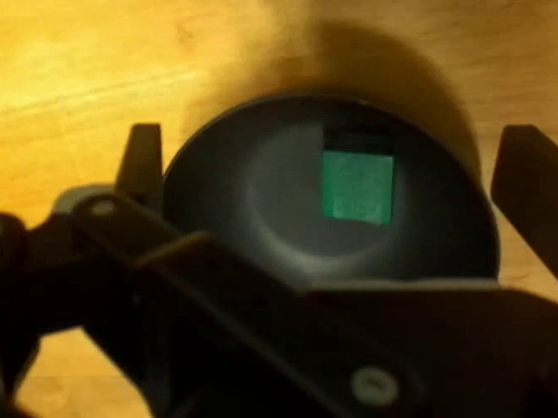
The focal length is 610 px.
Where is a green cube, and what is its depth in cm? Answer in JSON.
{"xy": [357, 188], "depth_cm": 34.4}
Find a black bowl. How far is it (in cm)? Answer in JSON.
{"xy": [227, 183], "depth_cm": 37.2}
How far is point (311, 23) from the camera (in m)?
0.34
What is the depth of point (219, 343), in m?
0.08
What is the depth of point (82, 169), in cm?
41.3
